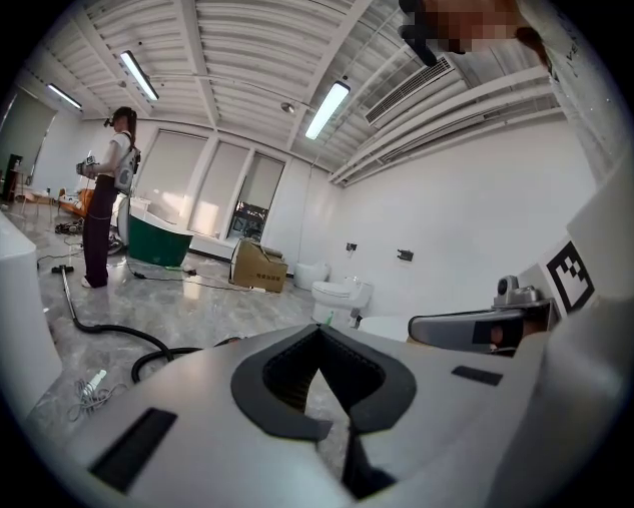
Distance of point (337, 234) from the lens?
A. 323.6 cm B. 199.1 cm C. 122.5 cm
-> A.
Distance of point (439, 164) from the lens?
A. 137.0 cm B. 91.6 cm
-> A.
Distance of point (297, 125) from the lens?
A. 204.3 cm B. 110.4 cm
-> A.
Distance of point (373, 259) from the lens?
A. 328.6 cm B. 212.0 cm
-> B.
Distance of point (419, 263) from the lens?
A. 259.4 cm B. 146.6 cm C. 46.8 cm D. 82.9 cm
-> B.
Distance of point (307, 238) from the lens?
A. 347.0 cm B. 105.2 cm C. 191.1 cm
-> A.
